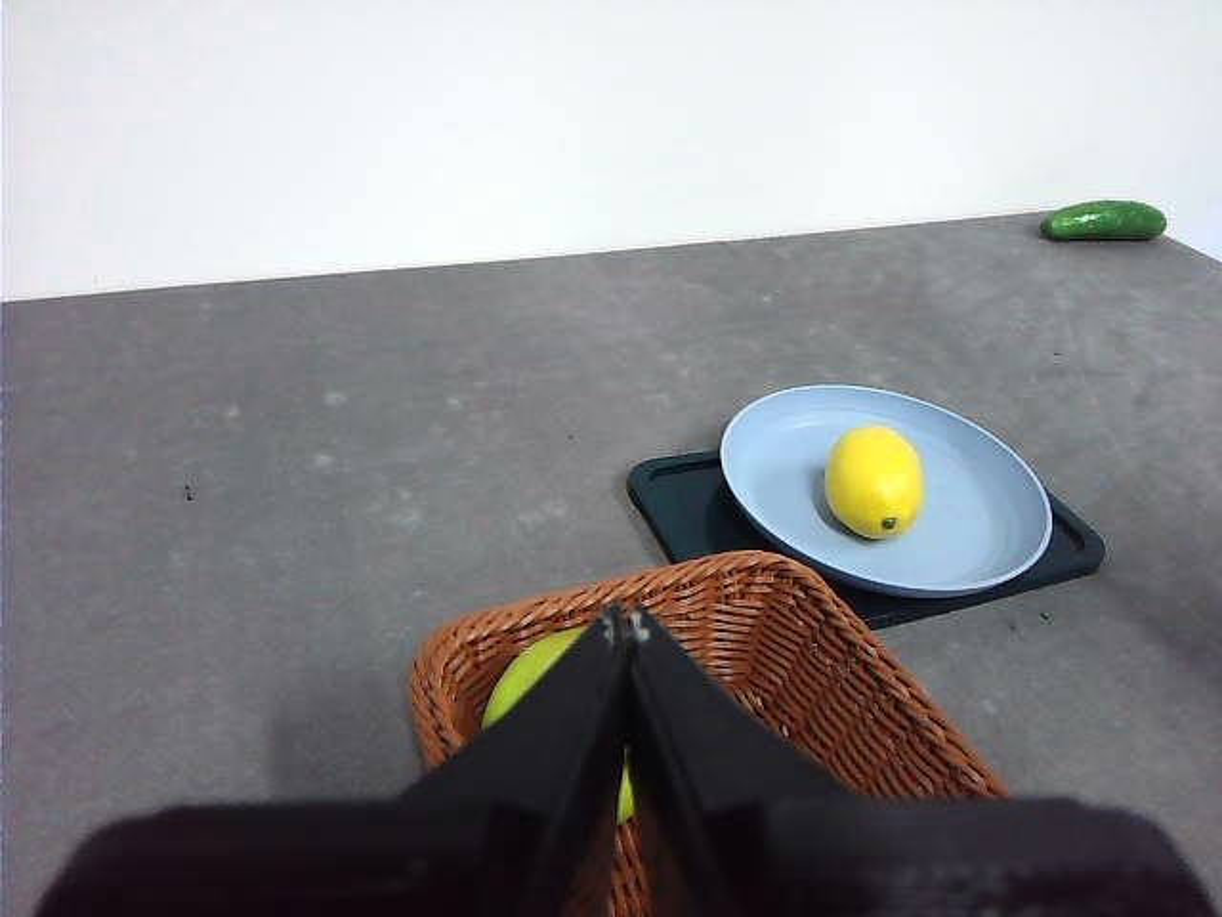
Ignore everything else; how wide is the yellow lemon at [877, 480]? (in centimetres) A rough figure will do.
Maybe 5 cm.

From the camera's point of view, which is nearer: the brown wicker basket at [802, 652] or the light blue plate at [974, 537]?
The brown wicker basket sits closer.

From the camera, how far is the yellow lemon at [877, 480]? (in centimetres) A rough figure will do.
About 50 cm.

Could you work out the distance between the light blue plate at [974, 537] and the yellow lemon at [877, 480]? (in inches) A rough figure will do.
About 4 in apart.

